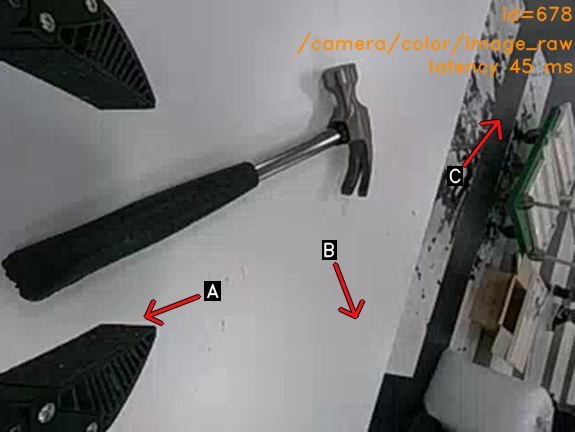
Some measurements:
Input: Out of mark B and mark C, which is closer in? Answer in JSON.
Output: {"result": "mark B"}
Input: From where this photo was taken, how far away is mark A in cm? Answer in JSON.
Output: {"result_cm": 22.7}
